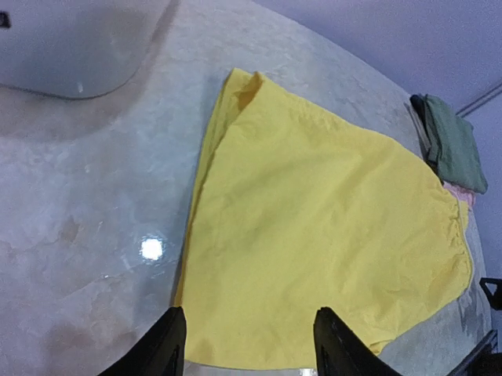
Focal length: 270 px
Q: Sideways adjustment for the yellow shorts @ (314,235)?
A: 0.065 m right, roughly.
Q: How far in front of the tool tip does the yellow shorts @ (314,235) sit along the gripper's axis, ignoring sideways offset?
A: Approximately 0.156 m.
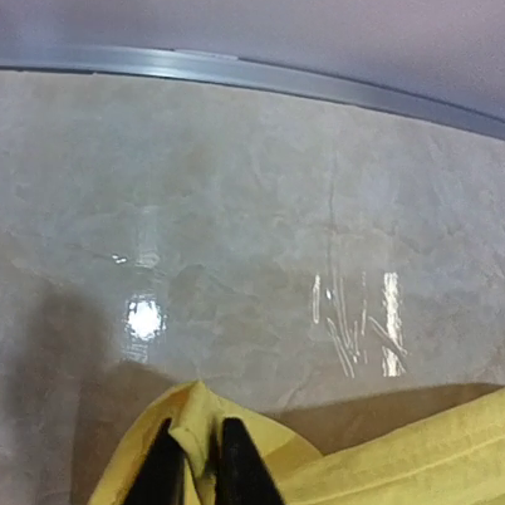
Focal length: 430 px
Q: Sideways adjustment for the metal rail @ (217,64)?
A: 0.009 m right, roughly.
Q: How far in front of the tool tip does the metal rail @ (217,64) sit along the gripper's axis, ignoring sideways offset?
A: Approximately 0.221 m.
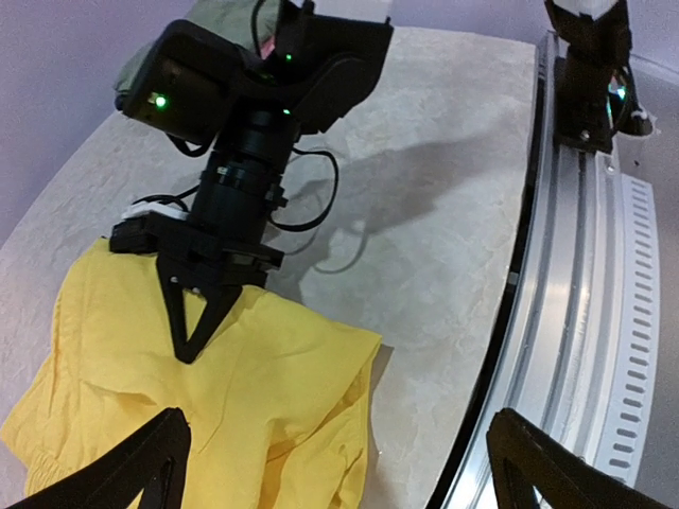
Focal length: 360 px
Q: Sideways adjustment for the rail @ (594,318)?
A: 0.193 m right, roughly.
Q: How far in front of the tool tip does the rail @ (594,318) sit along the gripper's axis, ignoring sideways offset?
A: Approximately 0.118 m.
